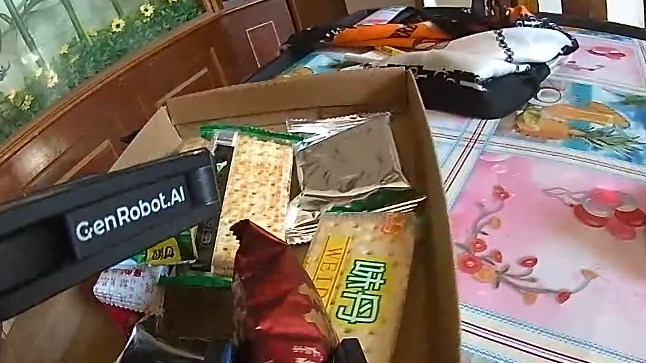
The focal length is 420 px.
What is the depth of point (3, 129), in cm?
80.7
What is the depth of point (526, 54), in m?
0.280
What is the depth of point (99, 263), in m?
0.084
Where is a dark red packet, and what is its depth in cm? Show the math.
Pixel: (280, 309)
Edges: (233, 311), (323, 308)
Apparent span = √((323 - 233)² + (311 - 308)²) = 90 px
True span ≈ 2.6 cm
Depth = focal length × true span / apparent span = 420 × 2.6 / 90 = 12.1 cm
